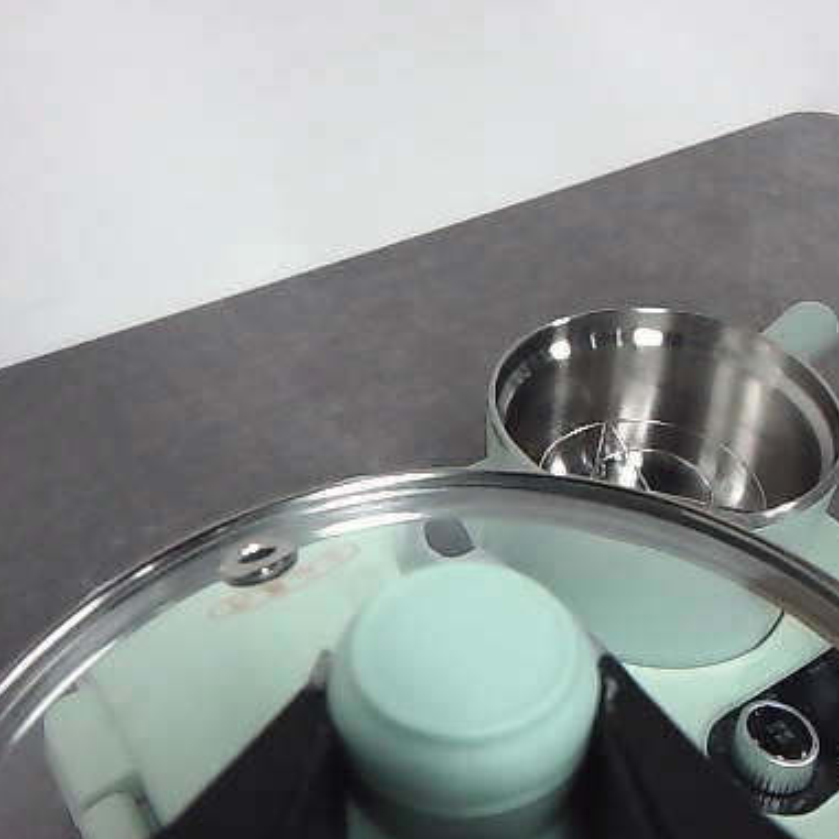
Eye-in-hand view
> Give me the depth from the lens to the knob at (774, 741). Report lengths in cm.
39.3 cm
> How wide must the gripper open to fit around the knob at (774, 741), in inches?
1.3 in
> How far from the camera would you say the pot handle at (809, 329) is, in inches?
20.9 in
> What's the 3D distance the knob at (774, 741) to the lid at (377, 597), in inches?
12.5 in
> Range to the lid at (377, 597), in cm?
11.8 cm
